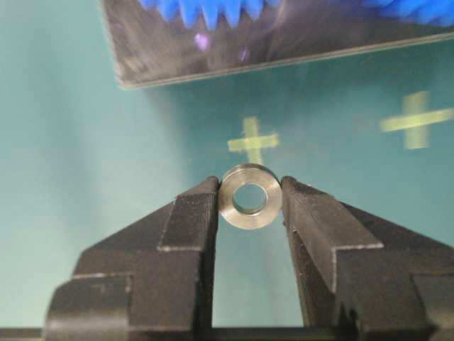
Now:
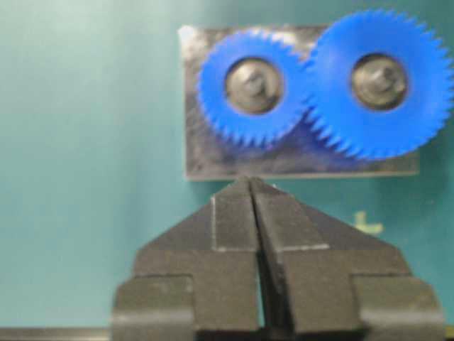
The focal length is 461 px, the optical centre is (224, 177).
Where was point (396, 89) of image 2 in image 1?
out of view
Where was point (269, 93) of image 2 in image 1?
out of view
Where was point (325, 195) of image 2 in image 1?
[355, 75]
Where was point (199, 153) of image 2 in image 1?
[137, 44]
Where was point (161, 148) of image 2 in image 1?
[80, 34]
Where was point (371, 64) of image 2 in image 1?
out of view
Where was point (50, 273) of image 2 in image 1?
out of view
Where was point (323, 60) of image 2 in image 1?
out of view
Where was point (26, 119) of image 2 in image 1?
out of view
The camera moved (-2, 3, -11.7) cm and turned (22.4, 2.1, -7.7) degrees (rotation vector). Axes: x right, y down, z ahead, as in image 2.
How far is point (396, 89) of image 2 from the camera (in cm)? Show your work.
In image 1: out of view, so can't triangulate
Depth by eye ≈ 25.1 cm
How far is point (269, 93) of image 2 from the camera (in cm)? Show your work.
In image 1: out of view, so can't triangulate
Depth by eye ≈ 25.4 cm
